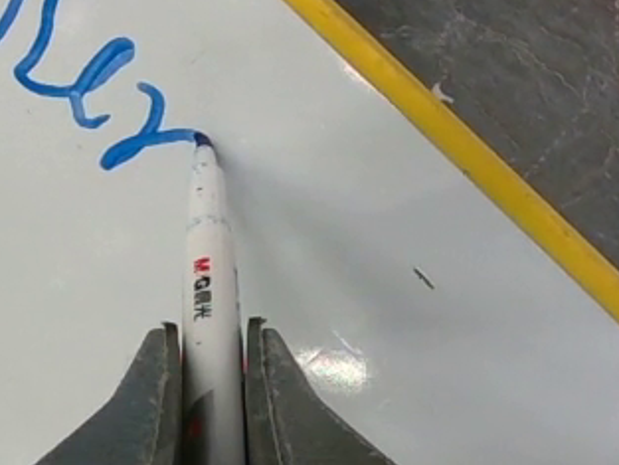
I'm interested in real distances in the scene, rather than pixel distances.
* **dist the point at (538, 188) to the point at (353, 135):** 9 in
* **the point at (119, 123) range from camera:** 8 in
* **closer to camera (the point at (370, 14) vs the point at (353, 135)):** The point at (353, 135)
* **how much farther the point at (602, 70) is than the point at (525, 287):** 9 in
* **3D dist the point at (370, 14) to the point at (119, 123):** 8 in
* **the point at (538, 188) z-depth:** 15 in
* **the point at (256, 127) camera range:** 7 in
